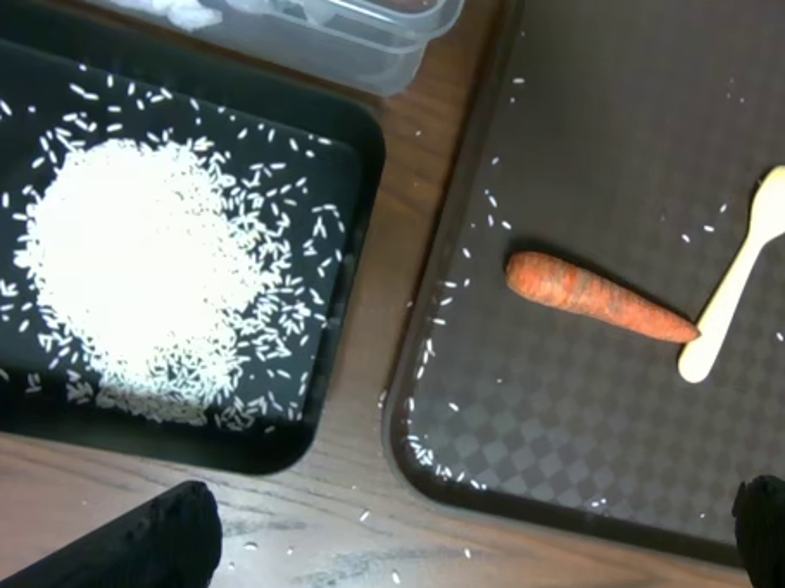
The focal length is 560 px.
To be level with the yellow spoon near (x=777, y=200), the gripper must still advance 29.5 cm.
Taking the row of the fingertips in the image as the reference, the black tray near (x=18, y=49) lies above it.
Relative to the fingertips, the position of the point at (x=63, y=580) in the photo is lower.
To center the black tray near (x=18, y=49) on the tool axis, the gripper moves 22.6 cm left and 6.8 cm up.
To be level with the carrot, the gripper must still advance 21.5 cm.
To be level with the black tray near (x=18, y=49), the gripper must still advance 23.3 cm.
